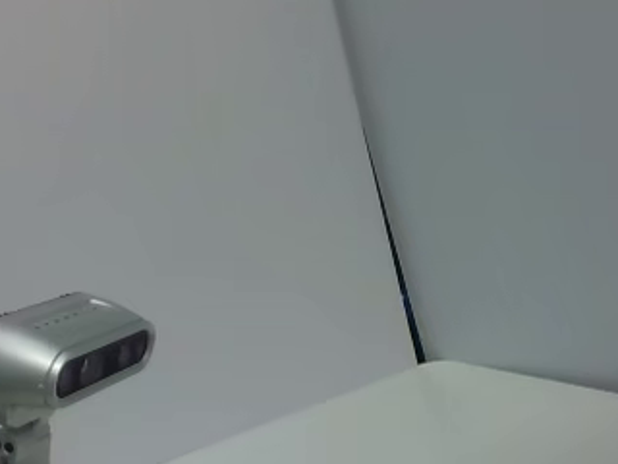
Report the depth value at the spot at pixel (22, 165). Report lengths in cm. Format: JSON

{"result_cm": 87.4}

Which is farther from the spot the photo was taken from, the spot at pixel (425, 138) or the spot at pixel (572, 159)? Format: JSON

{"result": "spot at pixel (425, 138)"}

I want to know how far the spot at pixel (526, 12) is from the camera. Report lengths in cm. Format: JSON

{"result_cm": 79.6}

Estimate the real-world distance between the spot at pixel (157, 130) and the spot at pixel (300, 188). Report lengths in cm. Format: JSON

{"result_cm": 13.2}

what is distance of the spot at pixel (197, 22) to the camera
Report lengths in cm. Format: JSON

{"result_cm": 93.3}

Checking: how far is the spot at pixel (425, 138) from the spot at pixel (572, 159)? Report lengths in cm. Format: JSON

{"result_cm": 16.8}

